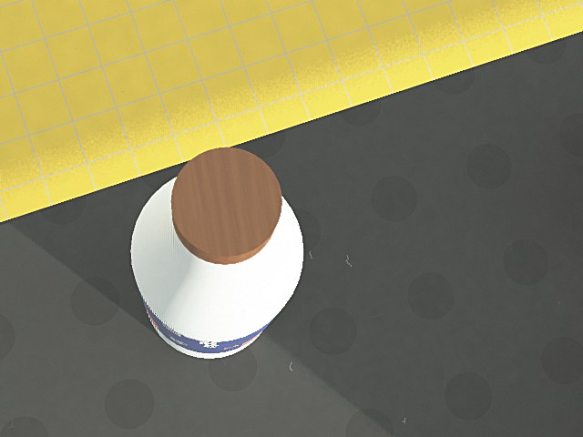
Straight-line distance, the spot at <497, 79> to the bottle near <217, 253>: 0.297 m.
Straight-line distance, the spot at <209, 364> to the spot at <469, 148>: 0.163 m.
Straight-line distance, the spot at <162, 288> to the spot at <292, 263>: 0.045 m.
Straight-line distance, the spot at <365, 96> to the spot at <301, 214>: 0.970 m.
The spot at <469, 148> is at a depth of 0.561 m.
